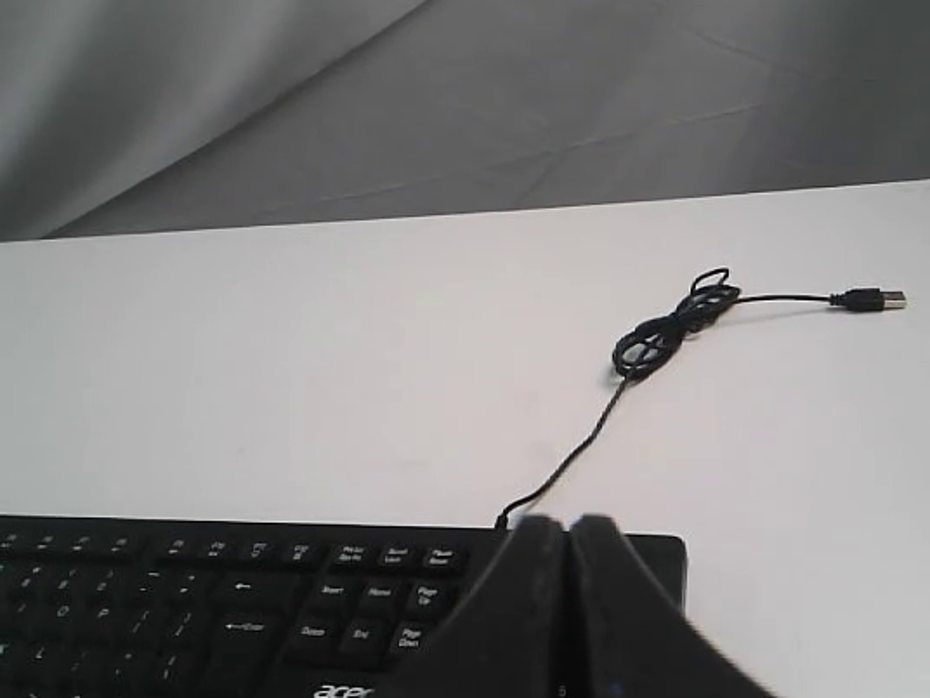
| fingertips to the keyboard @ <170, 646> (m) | 0.260 |
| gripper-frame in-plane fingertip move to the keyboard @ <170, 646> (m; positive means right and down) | -0.144, 0.133 |
